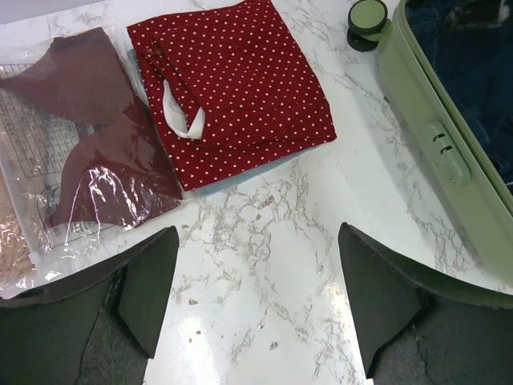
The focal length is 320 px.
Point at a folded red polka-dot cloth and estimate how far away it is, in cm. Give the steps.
Position in the image: (232, 88)
Edge pixels: (152, 116), (302, 53)
Size in pixels = √((302 - 152)² + (116 - 53)²) = 163 px
Real size ≈ 21.3 cm
Distance = focal length × real size / size in pixels = 320 × 21.3 / 163 = 41.8 cm
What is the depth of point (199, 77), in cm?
38.5
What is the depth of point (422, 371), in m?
0.07
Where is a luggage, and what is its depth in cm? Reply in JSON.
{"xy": [433, 144], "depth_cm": 35.3}
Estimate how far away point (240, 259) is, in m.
0.38
